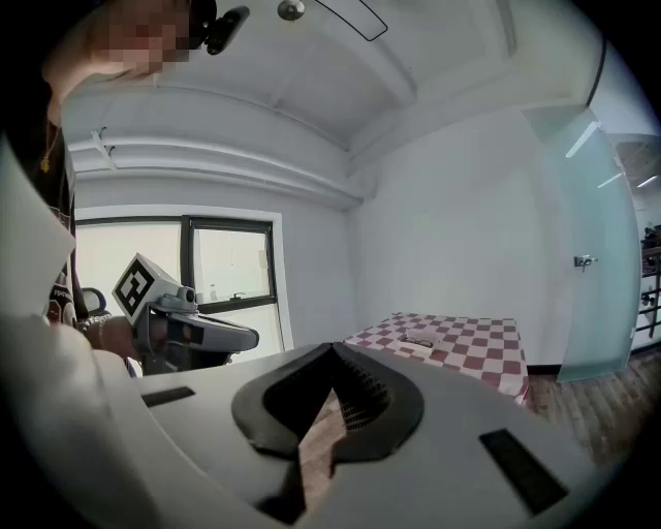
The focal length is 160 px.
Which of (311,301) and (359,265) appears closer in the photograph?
(311,301)

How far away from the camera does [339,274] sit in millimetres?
2060

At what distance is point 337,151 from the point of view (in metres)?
2.24

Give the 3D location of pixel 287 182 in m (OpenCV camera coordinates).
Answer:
(-0.430, -0.793, 1.381)

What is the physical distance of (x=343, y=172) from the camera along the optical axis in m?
2.27

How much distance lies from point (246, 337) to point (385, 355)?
157 millimetres

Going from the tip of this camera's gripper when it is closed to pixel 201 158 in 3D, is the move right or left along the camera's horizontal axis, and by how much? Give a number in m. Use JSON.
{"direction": "left", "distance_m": 0.951}

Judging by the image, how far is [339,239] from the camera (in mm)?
2133

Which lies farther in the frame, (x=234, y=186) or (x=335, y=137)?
(x=335, y=137)

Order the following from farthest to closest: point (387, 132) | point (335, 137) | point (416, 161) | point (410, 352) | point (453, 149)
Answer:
point (335, 137) > point (387, 132) > point (416, 161) > point (453, 149) > point (410, 352)

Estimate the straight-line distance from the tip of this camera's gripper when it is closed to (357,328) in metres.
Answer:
2.32

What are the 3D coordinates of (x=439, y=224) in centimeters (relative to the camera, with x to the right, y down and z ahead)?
(107.4, -39.6, 136.1)

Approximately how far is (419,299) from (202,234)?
2354 millimetres

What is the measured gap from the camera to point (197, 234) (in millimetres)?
1250

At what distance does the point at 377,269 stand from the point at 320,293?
777 millimetres

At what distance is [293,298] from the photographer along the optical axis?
62.15 inches

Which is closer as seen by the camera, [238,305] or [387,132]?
[238,305]

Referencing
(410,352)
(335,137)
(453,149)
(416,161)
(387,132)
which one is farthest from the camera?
(335,137)

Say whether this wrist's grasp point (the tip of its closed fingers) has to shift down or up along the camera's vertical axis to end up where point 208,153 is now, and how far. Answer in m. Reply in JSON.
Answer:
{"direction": "up", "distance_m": 0.874}

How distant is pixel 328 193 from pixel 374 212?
25.21 inches

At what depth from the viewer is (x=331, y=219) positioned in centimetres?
207.0

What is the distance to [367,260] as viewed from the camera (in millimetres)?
2051

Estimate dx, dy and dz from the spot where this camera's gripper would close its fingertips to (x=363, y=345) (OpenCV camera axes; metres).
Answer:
(0.160, 0.350, 0.608)

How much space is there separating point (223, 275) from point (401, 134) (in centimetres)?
268.4

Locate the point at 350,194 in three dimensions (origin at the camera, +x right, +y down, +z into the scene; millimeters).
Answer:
(235, -882, 1879)

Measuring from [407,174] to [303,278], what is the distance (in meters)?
1.69

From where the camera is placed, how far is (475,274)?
3.707 feet
